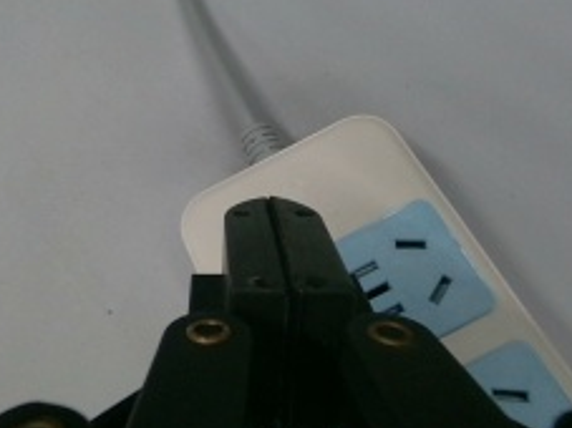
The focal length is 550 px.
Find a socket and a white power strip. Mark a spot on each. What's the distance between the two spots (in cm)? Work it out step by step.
Socket: pixel (409, 265), depth ≈ 14.2 cm
White power strip: pixel (351, 169), depth ≈ 15.6 cm
Gap across the image ≈ 2.8 cm
Depth gap = 15.6 − 14.2 = 1.4 cm
Total distance = √(gap across the image² + depth gap²) = √(2.8² + 1.4²) = 3.1 cm
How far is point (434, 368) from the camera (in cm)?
6.2
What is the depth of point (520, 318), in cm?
13.2
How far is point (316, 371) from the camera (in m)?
0.077
